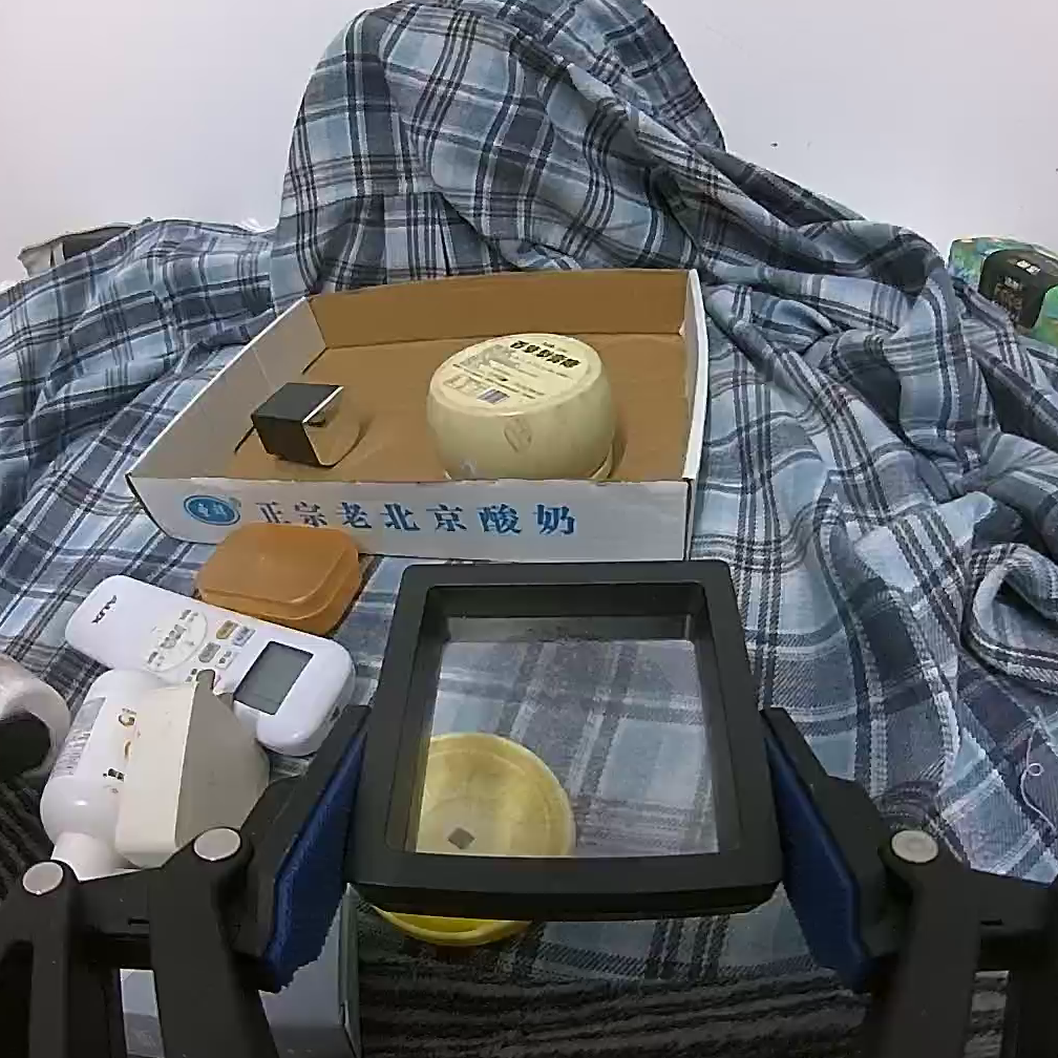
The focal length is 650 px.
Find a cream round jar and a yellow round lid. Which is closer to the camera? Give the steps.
Cream round jar: at (523, 409), depth ≈ 21.6 cm
Yellow round lid: at (491, 797), depth ≈ 10.1 cm
Compare the depths: 10.1 < 21.6
Closer to the camera: yellow round lid
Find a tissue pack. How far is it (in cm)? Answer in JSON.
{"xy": [1048, 294], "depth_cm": 27.8}
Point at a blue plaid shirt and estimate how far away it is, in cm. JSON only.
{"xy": [929, 436], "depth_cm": 24.6}
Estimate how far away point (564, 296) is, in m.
0.337
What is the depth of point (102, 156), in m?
0.439
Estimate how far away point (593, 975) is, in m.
0.128
